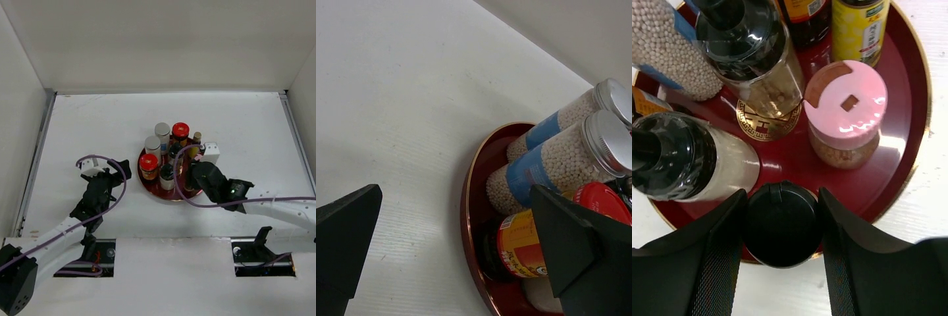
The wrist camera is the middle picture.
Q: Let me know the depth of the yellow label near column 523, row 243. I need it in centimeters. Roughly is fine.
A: Somewhere near 21 centimeters.
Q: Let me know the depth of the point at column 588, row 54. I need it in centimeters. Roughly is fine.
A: Somewhere near 63 centimeters.
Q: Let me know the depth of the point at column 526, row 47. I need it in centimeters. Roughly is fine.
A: Somewhere near 54 centimeters.
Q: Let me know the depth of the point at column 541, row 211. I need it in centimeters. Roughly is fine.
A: Somewhere near 13 centimeters.
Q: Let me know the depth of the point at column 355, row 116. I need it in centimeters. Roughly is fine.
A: Somewhere near 25 centimeters.
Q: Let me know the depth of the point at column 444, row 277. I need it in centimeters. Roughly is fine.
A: Somewhere near 24 centimeters.
